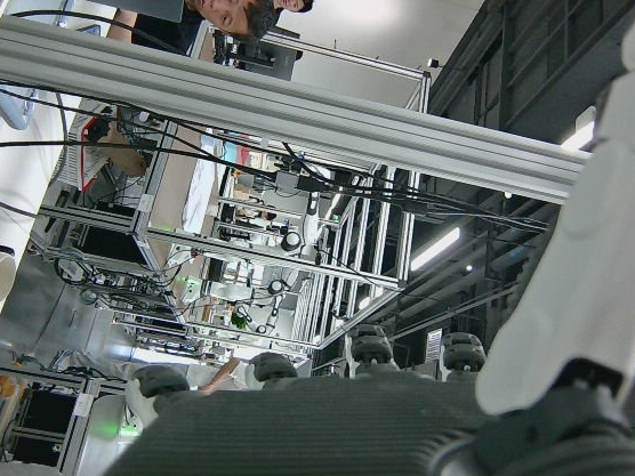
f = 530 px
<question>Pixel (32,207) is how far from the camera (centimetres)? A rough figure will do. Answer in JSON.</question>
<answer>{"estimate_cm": 115}</answer>
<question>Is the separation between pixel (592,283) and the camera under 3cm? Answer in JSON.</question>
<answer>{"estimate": false}</answer>
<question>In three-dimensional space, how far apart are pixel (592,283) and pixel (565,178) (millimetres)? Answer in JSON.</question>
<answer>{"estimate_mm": 577}</answer>
